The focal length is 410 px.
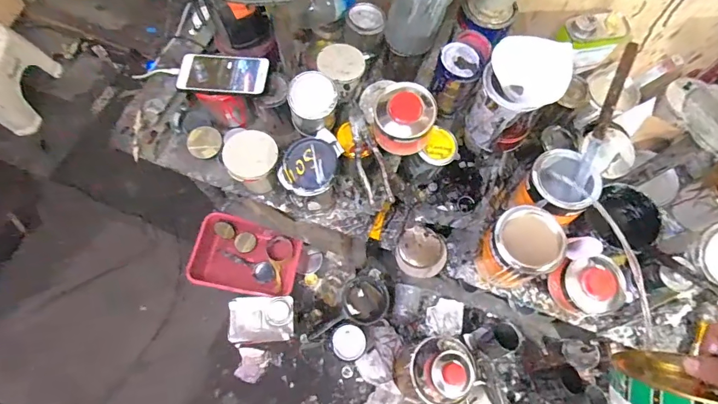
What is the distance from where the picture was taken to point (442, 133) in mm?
728

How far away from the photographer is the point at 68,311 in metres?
1.381

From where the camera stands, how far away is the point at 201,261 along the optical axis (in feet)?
4.233

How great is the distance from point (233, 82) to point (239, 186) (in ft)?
0.620

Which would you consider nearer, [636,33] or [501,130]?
[501,130]

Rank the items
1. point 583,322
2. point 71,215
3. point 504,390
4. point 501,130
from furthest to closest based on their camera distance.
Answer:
1. point 71,215
2. point 504,390
3. point 583,322
4. point 501,130

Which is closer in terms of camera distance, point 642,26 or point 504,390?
point 642,26

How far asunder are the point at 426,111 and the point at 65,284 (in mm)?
1391

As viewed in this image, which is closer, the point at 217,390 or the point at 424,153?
the point at 424,153

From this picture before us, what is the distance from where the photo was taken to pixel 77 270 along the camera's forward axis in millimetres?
1422

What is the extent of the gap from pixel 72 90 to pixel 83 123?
13.8cm

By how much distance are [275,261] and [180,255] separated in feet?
1.205

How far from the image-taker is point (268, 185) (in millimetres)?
782

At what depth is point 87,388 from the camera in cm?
123.5

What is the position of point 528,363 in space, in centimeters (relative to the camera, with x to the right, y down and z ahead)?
(51.2, 48.6, 124.7)

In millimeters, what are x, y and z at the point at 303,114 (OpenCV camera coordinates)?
(-83, -130, 618)

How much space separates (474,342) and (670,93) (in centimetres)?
82.2

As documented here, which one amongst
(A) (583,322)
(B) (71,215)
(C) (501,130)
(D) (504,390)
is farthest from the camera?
(B) (71,215)

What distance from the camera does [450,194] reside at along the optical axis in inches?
31.68

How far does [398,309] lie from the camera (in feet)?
4.092

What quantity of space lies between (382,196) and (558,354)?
35.73 inches

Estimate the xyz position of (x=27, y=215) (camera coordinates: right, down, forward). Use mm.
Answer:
(-1145, 46, 1427)

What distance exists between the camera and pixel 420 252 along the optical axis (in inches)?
29.00
